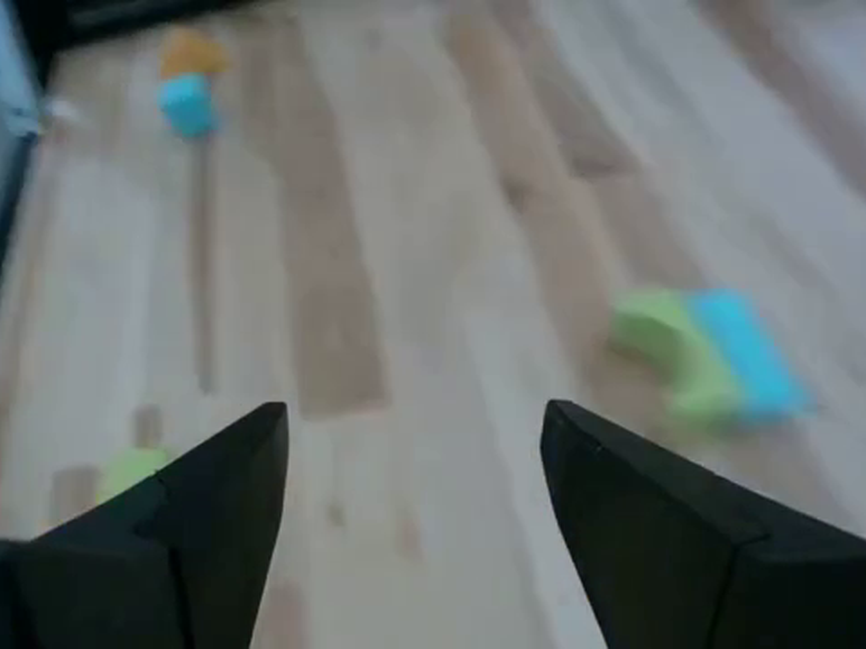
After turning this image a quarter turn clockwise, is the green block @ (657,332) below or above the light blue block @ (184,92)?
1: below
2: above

1

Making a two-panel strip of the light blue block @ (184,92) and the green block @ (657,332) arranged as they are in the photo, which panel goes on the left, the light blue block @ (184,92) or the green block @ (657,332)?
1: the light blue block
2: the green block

1

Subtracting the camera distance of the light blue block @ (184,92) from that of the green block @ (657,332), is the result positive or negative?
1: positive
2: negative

2

